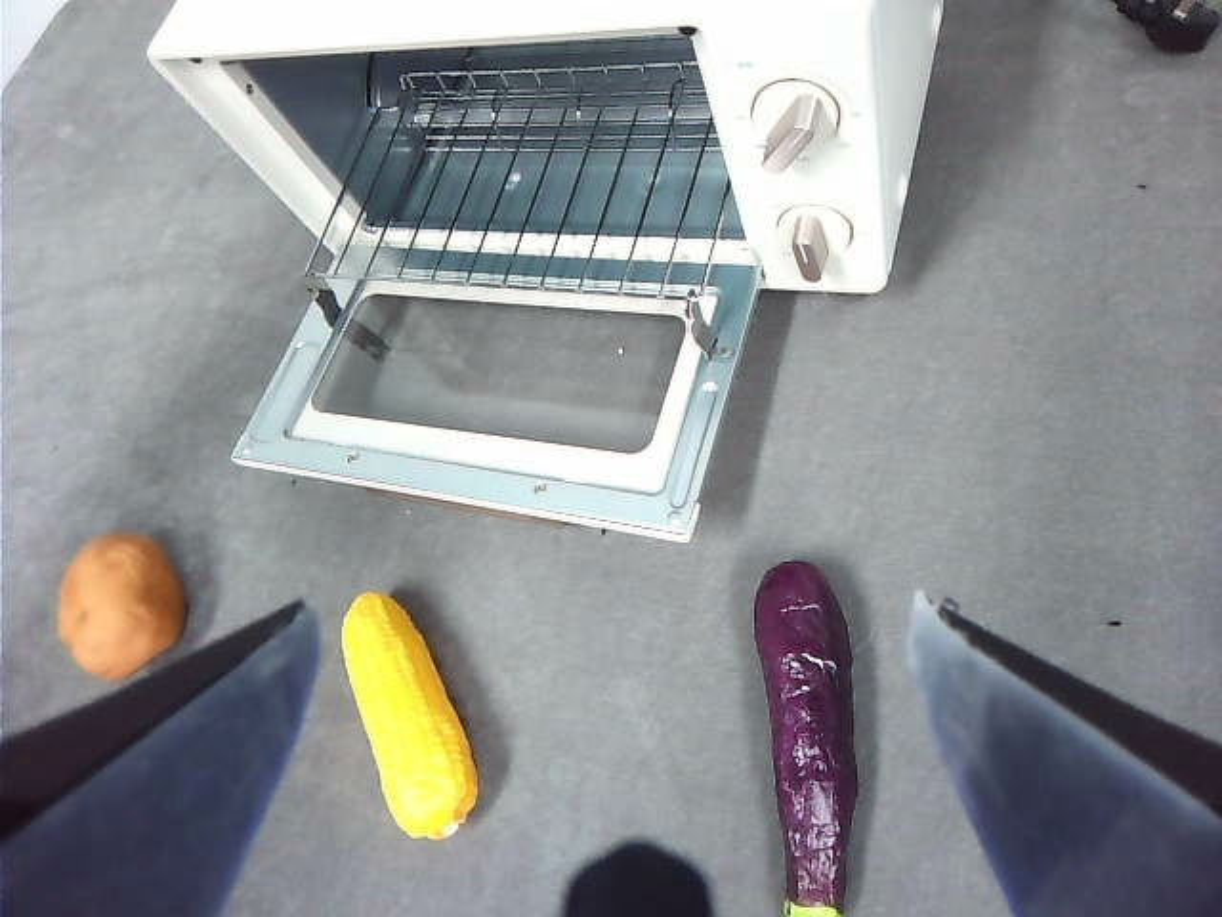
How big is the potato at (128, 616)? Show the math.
Real size ~ 7.8 cm
Edges: (80, 549), (157, 657)
Size in the image = sqrt((157 - 80)**2 + (657 - 549)**2) = 133 px
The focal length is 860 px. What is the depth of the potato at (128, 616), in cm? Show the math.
Depth = focal length * real size / size in the image = 860 * 7.8 / 133 = 50.4 cm
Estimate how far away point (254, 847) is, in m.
0.083
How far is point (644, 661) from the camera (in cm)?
43.7
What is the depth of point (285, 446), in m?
0.507
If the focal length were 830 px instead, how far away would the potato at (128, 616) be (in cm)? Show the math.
Depth = focal length * real size / size in the image = 830 * 7.8 / 133 = 48.7 cm
